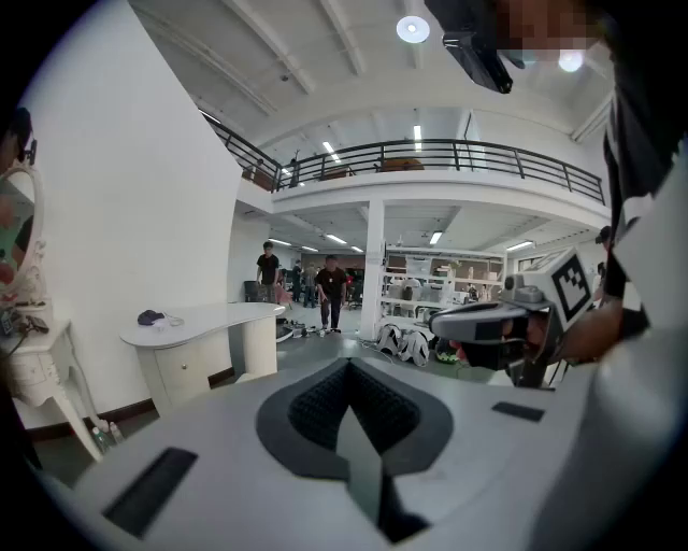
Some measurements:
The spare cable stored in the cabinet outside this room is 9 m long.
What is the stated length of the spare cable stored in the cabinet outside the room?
9 m

From the camera, how far is the surface at column 426, row 195? I need it in metres. No need to be exact.
Approximately 2.3 metres.

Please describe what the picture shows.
A wide-angle view past a grey gripper shows a large white room with pale furniture on the left, people standing in the background, cluttered shelves and an upper level above.

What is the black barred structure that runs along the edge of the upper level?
It is a metal railing.

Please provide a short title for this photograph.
Gripper View of a Busy Workshop

From where this photo was taken, how far away is the curved white desk near column 204, row 323? I need it in metres. No need to be exact.
Approximately 0.8 metres.

Quick one: depth of the surface at column 477, row 368? I need it in metres. No need to be exact.
Approximately 1.6 metres.

